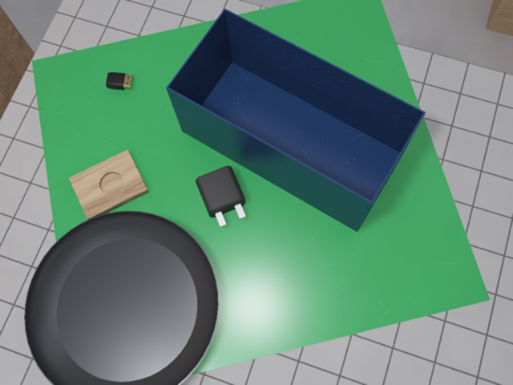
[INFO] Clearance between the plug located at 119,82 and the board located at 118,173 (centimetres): 8
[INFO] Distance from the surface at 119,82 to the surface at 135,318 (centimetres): 27
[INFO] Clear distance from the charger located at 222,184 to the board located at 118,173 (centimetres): 5
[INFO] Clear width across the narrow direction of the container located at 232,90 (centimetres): 10
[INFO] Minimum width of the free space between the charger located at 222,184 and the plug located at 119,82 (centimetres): 14
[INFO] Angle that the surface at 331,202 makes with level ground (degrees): 90
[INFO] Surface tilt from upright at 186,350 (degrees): 68
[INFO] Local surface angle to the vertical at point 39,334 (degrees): 53
